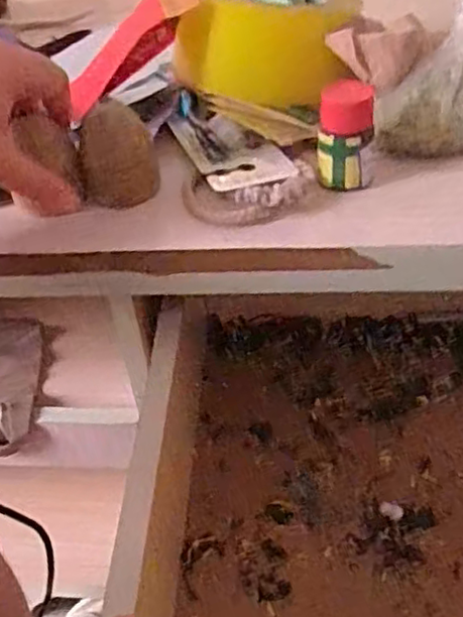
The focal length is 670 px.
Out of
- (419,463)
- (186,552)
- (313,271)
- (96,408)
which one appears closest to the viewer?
(313,271)

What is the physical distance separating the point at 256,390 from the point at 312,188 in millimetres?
174

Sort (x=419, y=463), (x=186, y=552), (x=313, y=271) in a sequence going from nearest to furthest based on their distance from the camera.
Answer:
(x=313, y=271)
(x=186, y=552)
(x=419, y=463)

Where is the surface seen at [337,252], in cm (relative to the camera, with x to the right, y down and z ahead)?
(5.7, -2.9, 36.3)

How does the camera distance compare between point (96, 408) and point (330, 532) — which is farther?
point (96, 408)

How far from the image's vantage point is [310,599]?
0.384m

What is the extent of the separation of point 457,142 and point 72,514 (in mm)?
406

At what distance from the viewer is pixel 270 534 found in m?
0.418

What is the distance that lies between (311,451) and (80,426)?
7.00 inches

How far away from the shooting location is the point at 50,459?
0.533 meters

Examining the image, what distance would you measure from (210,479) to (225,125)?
231 mm

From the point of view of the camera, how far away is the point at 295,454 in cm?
46.6

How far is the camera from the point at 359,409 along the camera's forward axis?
0.493 metres

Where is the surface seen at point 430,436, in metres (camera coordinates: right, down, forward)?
(0.141, 0.091, 0.470)

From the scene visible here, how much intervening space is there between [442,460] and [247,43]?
305 millimetres

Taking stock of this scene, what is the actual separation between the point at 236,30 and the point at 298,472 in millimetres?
291

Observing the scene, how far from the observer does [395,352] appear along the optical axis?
52.5cm

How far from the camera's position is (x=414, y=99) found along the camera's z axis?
1.340ft

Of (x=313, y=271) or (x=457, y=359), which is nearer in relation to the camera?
(x=313, y=271)

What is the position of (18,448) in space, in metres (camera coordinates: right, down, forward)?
(-0.167, 0.110, 0.512)

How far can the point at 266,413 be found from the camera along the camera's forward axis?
0.491 m

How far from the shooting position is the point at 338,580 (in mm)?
393
